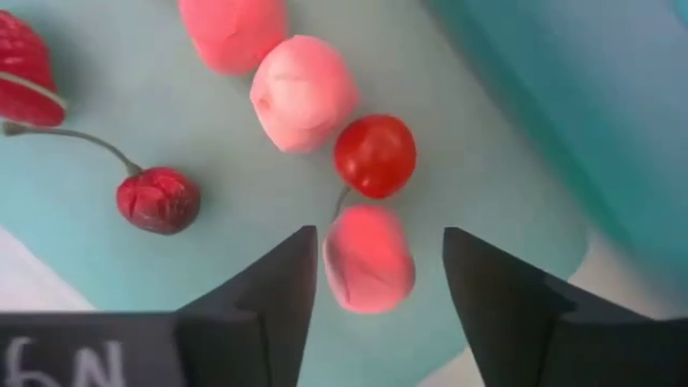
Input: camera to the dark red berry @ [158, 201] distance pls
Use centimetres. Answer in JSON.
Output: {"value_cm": 11.2}
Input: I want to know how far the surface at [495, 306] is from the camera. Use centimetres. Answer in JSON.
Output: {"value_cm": 7.7}
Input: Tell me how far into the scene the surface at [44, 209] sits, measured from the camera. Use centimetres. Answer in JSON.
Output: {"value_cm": 13.0}
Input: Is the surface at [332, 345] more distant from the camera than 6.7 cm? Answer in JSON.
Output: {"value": true}
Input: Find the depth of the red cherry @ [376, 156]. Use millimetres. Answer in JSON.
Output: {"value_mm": 104}
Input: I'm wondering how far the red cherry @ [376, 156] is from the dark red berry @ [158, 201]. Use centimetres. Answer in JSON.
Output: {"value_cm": 7.1}
